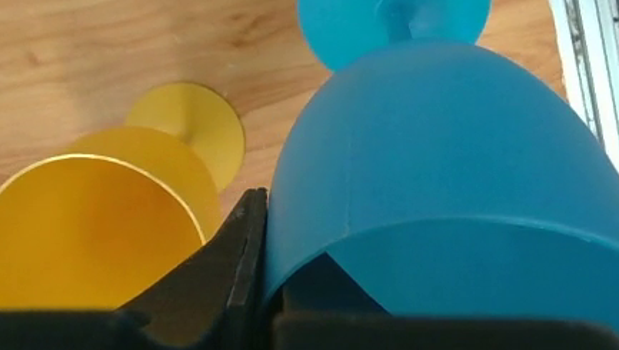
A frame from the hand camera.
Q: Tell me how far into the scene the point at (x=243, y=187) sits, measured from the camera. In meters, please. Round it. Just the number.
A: 0.38
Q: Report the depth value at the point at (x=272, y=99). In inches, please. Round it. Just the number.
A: 14
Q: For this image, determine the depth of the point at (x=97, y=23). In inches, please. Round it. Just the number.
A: 14
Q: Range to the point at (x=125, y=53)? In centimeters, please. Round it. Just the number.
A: 35
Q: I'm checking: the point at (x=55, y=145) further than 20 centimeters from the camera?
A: yep
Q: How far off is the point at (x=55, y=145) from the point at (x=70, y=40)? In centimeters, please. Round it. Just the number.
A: 7
